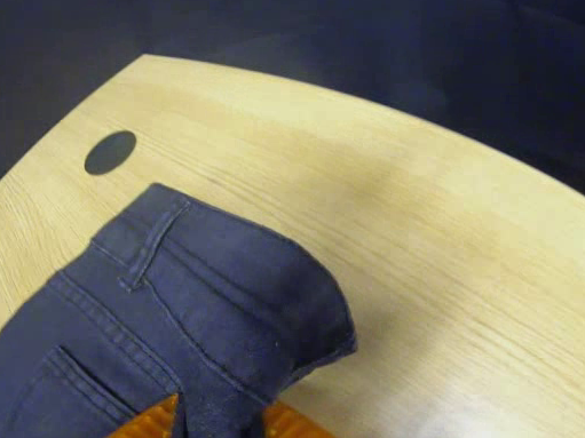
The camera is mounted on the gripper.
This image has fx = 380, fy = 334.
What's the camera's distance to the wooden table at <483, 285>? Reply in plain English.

Seen from the camera, the wooden table at <483, 285> lies at a depth of 17.6 cm.

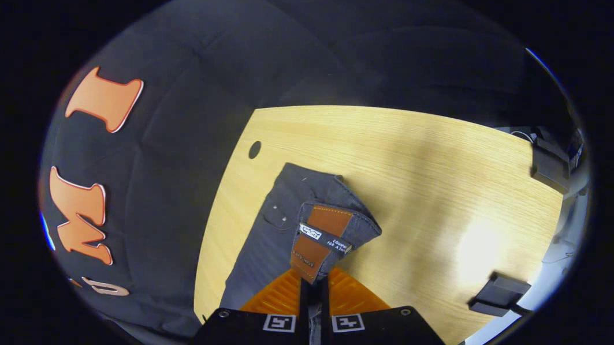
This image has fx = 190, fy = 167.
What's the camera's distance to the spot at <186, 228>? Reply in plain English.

Seen from the camera, the spot at <186, 228> lies at a depth of 51.8 cm.

